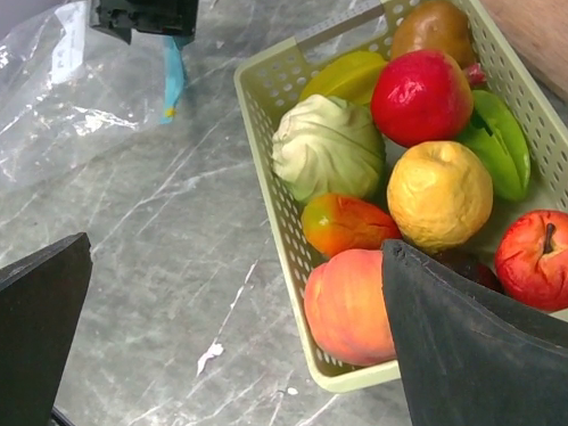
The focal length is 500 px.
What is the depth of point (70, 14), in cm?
58.4
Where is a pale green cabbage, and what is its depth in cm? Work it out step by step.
Position in the image: (328, 139)
Edges: (272, 148), (384, 148)
Size in pixels = 384 - 272 = 112 px
True size: about 8.8 cm
Distance = focal length * true size / size in pixels = 500 * 8.8 / 112 = 39.3 cm
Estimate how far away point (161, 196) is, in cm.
53.9
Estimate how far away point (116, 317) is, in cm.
49.9
